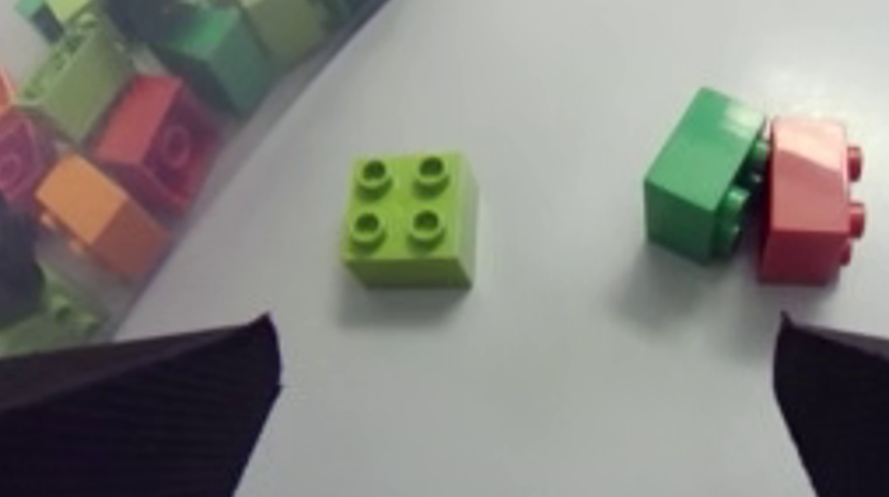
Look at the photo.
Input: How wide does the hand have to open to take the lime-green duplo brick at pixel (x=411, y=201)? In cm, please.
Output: The lime-green duplo brick at pixel (x=411, y=201): about 3.3cm.
